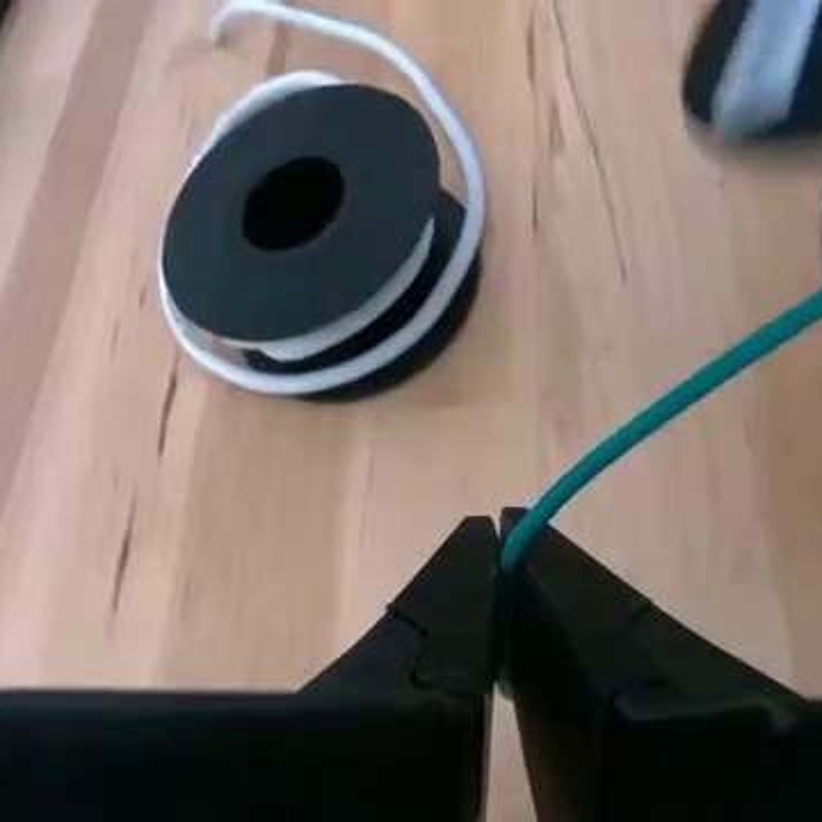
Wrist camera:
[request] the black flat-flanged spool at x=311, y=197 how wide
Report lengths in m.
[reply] 0.07
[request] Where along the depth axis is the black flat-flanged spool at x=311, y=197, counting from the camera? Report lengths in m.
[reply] 0.17
